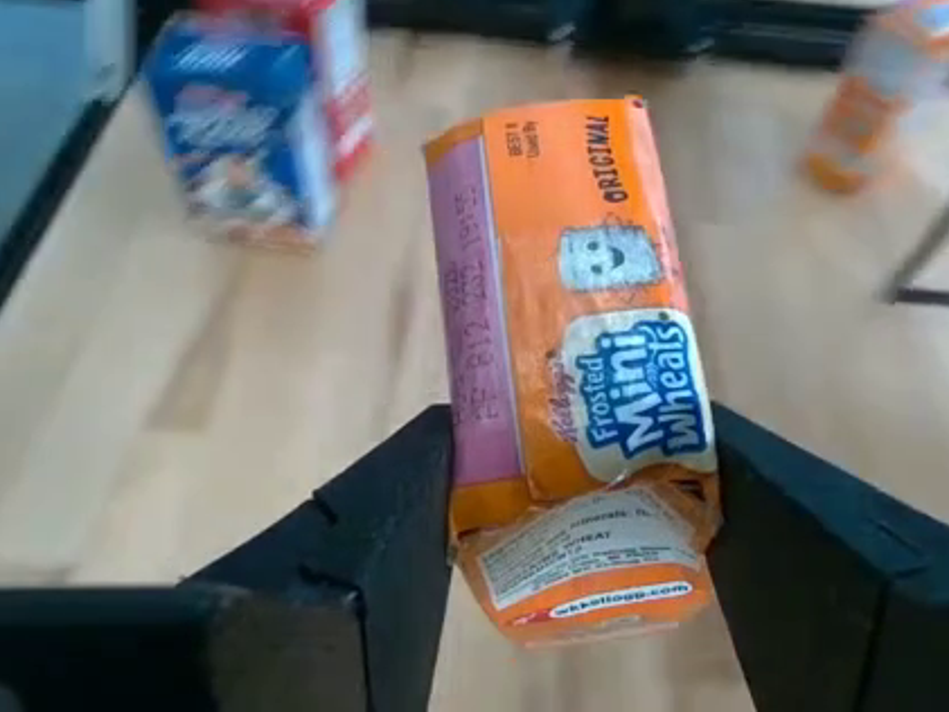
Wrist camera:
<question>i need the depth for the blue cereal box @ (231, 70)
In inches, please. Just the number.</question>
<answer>13.6</answer>
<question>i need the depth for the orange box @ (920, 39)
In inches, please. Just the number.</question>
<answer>16.2</answer>
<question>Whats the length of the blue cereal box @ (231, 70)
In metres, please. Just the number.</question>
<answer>0.123</answer>
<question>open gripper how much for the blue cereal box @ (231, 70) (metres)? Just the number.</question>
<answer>0.083</answer>
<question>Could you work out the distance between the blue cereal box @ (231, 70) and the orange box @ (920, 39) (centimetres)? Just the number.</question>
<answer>37.4</answer>
